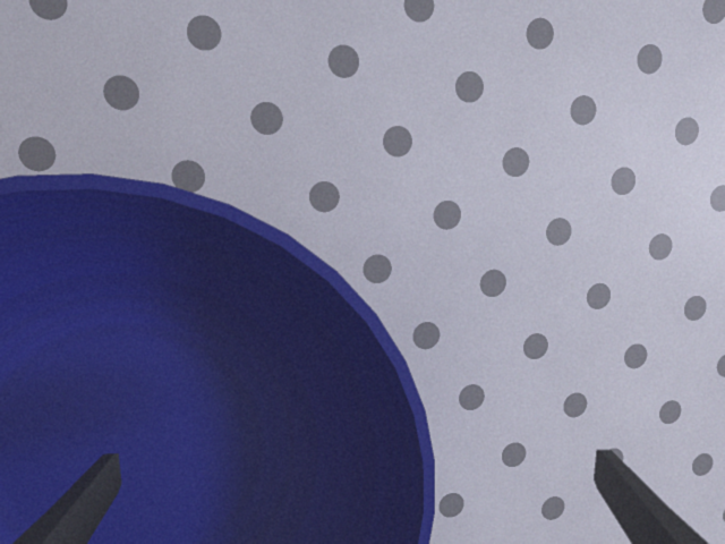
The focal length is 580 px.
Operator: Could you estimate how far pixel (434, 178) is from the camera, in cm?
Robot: 17.2 centimetres.
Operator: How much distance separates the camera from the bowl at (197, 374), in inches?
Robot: 6.5 inches.
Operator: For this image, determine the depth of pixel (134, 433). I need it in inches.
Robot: 6.4 inches.
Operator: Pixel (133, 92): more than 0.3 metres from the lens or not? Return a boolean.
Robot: False
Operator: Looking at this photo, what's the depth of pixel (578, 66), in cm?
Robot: 17.5 centimetres.
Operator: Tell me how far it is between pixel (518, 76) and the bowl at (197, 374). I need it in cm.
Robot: 12.7 centimetres.
